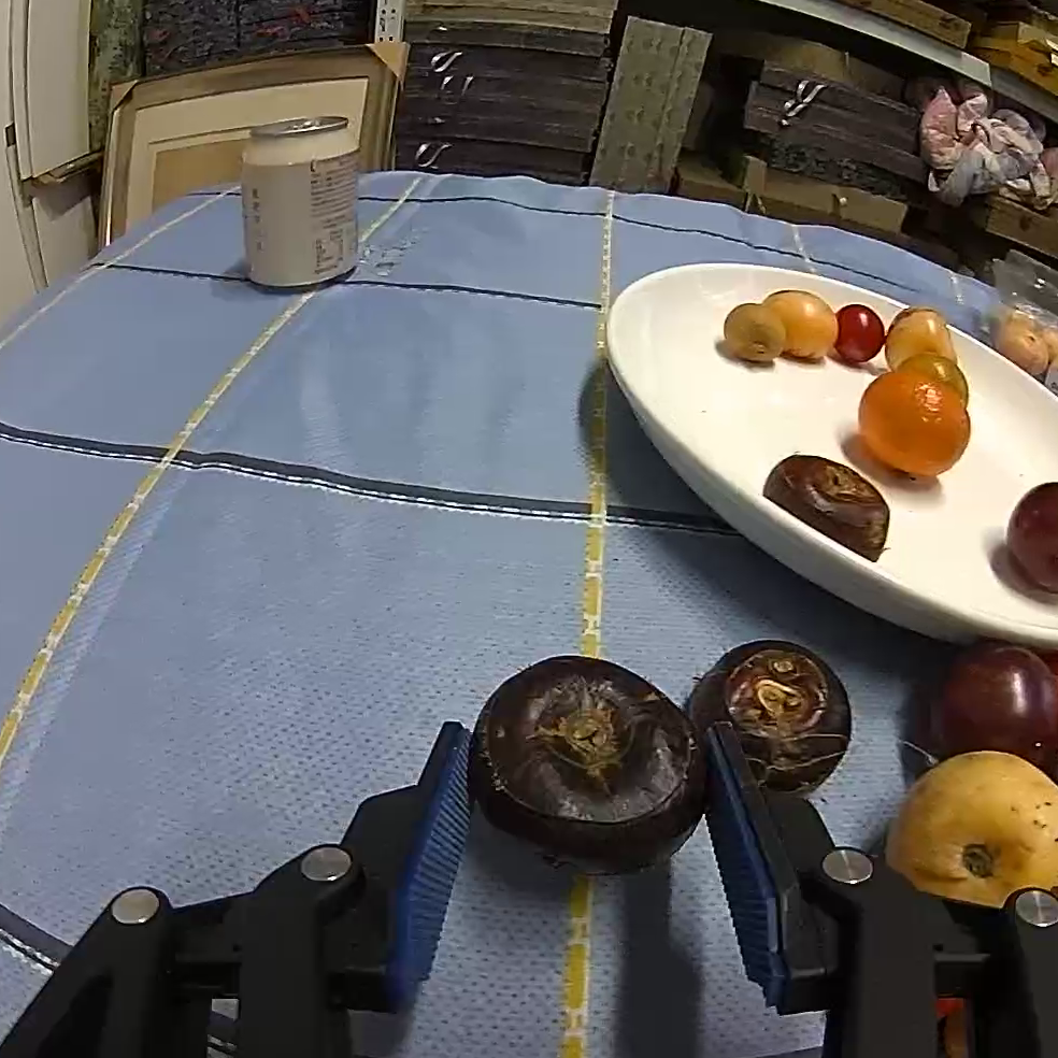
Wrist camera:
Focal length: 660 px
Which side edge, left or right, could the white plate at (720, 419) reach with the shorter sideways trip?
Right.
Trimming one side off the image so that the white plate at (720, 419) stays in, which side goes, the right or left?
Left.
